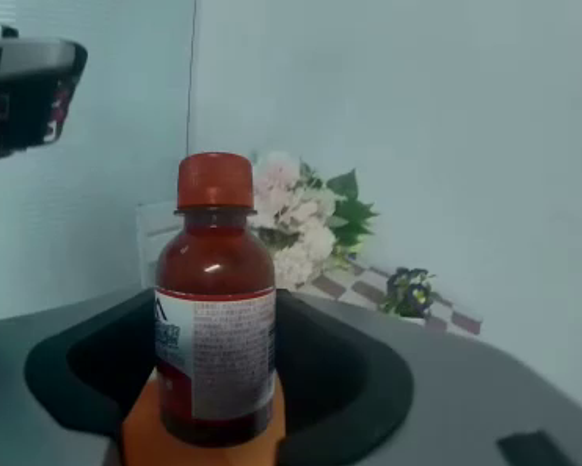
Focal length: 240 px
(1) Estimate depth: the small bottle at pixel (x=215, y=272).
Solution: 3.0 in.
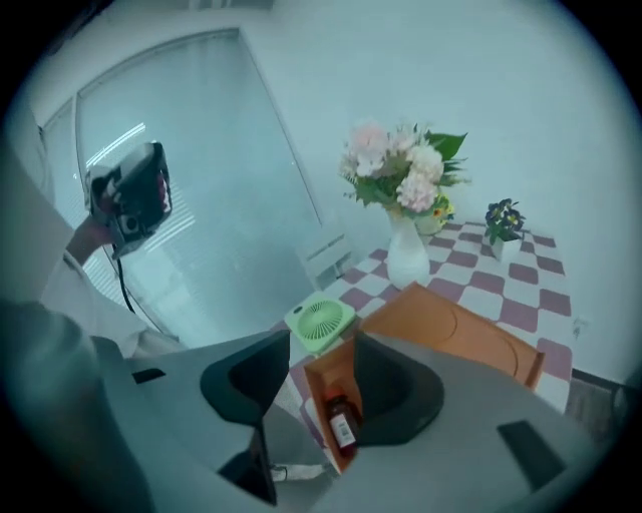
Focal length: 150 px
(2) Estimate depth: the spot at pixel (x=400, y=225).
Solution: 11.0 in.
